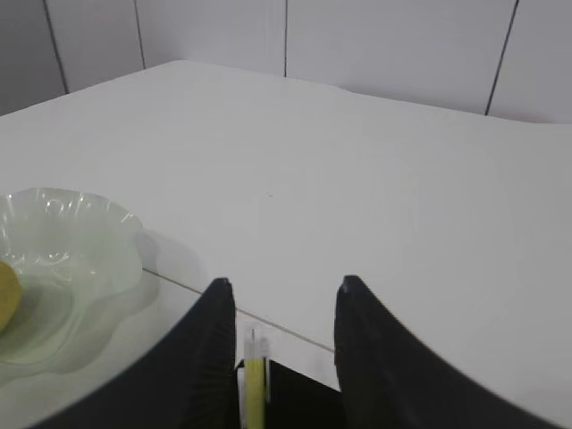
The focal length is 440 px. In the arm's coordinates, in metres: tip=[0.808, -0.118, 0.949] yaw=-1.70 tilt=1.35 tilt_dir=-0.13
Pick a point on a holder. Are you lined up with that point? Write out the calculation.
Holder: pixel (307, 401)
Going straight down, the gripper lands: below the picture
Offset right in the picture ≈ 0.013 m
Offset up in the picture ≈ 0.018 m
Picture right, in the arm's axes = (cos(yaw), sin(yaw)) = (cos(-1.70), sin(-1.70)) = (-0.129, -0.992)
Picture up, in the arm's axes = (-sin(yaw), cos(yaw)) = (0.992, -0.129)
Move = offset right × picture right + offset up × picture up = 0.013 × (-0.129, -0.992) + 0.018 × (0.992, -0.129) = (0.016, -0.015) m
Goal = tip + move = (0.808, -0.118) + (0.016, -0.015) = (0.824, -0.133) m
Distance to move = √(0.016² + (-0.015)²) = 0.022 m
Lined up (within 0.02 m)? 0.022 ≥ 0.02, so no
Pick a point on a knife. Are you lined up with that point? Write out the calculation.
Knife: pixel (255, 386)
Going straight down, the gripper lands: below the picture
Offset right in the picture ≈ -0.010 m
Offset up in the picture ≈ 0.022 m
Picture right, in the arm's axes = (cos(yaw), sin(yaw)) = (cos(-1.70), sin(-1.70)) = (-0.129, -0.992)
Picture up, in the arm's axes = (-sin(yaw), cos(yaw)) = (0.992, -0.129)
Move = offset right × picture right + offset up × picture up = -0.010 × (-0.129, -0.992) + 0.022 × (0.992, -0.129) = (0.023, 0.007) m
Goal = tip + move = (0.808, -0.118) + (0.023, 0.007) = (0.831, -0.111) m
Distance to move = √(0.023² + 0.007²) = 0.024 m
Lined up (within 0.02 m)? 0.024 ≥ 0.02, so no
